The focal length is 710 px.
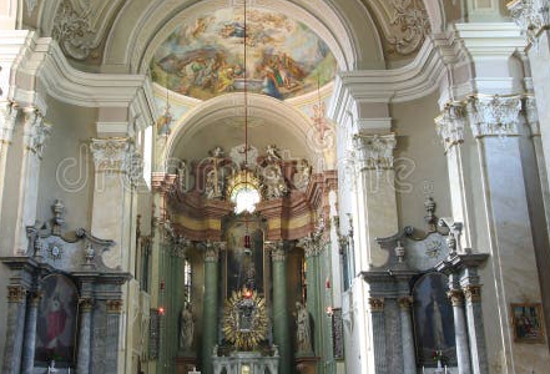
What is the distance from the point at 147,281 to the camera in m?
19.0

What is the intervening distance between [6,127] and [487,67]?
808 centimetres

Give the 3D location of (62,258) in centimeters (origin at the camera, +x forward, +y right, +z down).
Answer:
(1279, -387, 131)

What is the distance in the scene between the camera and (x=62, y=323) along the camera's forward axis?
12.7 metres

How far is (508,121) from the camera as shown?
11.4 meters

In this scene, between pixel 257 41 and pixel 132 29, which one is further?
pixel 257 41

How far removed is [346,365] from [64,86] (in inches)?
363

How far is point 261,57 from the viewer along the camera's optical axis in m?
22.1

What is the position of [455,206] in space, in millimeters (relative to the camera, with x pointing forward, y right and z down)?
(12288, 3092, 325)

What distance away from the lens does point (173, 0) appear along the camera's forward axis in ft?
52.7

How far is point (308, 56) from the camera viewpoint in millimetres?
21586

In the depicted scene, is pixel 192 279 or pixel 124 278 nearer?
pixel 124 278

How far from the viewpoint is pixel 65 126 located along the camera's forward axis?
13825 millimetres

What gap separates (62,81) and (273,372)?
38.4ft

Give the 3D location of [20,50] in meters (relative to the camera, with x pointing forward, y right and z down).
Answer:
(11.84, -4.36, -2.34)

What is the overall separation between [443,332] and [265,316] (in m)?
11.4

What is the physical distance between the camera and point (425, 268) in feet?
42.9

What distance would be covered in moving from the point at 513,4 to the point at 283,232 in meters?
16.8

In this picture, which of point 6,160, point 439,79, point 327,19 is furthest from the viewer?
point 327,19

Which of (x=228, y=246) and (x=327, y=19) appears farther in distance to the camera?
(x=228, y=246)

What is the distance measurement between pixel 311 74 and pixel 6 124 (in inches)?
481

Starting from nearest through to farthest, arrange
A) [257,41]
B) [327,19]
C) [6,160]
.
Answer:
1. [6,160]
2. [327,19]
3. [257,41]

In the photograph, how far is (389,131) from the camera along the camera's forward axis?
47.1ft
